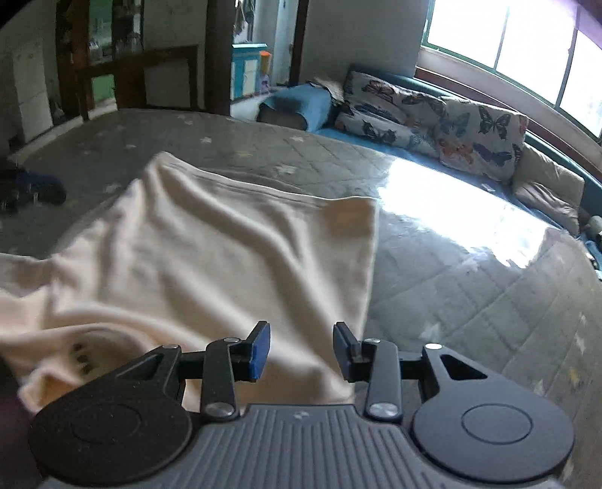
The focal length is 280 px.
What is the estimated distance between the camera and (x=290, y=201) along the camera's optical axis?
0.987ft

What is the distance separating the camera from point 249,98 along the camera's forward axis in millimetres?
2842

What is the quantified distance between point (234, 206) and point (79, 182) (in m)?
0.256

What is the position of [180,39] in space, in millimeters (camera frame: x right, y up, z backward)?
(-1013, 1863, -1611)

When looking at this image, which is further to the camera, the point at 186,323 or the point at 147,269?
the point at 147,269

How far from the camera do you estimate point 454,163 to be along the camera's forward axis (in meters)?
1.295

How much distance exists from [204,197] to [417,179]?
304 mm

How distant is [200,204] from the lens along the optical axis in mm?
280

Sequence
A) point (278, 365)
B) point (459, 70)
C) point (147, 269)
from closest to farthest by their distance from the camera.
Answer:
point (278, 365) → point (147, 269) → point (459, 70)

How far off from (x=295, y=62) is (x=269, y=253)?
192.8 centimetres

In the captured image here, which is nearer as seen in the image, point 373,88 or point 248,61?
point 373,88

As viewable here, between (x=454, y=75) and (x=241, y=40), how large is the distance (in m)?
2.521

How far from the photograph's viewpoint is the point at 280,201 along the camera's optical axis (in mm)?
298

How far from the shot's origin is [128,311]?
18.4 centimetres

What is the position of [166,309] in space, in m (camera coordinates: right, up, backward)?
(-0.102, -0.035, -0.192)

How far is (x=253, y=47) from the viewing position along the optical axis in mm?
2338

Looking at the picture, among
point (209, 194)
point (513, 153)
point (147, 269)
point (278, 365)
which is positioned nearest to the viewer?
point (278, 365)

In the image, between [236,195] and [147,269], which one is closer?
[147,269]

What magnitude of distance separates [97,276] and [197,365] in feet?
0.599

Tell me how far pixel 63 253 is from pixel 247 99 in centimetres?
320.4

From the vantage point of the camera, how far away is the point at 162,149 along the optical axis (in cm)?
37.0

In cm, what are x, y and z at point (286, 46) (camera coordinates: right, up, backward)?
(-21.7, 311.0, -314.6)

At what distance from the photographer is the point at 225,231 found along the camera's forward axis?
0.257 metres
